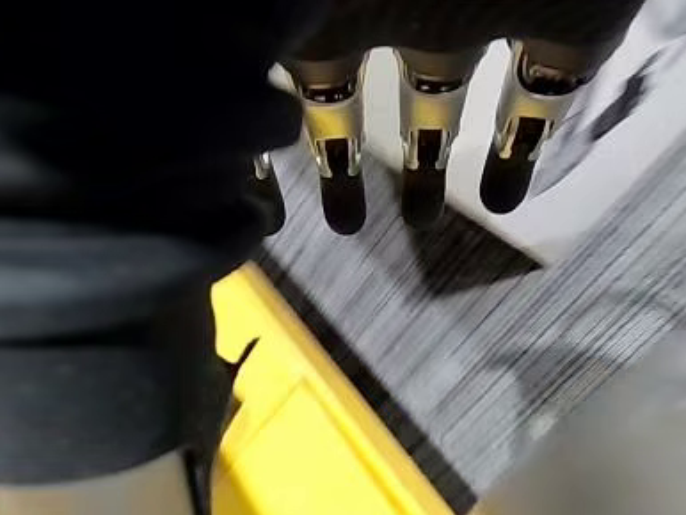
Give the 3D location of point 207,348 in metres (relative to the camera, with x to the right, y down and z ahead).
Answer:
(-0.016, 0.011, 0.063)

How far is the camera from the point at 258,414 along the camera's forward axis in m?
0.503

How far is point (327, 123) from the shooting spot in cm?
13.2

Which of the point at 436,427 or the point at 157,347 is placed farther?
the point at 436,427

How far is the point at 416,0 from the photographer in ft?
0.214

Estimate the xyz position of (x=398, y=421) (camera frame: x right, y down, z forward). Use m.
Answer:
(0.068, 0.199, 0.629)

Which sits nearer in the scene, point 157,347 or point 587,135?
point 157,347

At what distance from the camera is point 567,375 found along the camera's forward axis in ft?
1.750

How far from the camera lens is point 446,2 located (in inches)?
2.60

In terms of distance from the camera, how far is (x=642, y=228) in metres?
0.516

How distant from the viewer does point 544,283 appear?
21.95 inches

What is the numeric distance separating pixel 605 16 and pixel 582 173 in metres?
0.404

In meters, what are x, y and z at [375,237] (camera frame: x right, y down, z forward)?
(0.043, -0.025, 0.679)

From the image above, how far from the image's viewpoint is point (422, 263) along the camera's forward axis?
0.640m

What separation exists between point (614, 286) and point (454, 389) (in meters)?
0.206

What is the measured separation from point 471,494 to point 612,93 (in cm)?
43.2

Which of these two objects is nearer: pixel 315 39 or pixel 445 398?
pixel 315 39

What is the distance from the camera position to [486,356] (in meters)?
0.582

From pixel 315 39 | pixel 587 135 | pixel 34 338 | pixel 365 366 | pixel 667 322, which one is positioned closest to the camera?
pixel 34 338

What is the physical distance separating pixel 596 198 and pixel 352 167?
0.401 metres

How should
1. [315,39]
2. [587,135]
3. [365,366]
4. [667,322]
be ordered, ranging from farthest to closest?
1. [365,366]
2. [667,322]
3. [587,135]
4. [315,39]

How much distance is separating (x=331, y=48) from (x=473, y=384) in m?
0.558

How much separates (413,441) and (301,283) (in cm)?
26.0
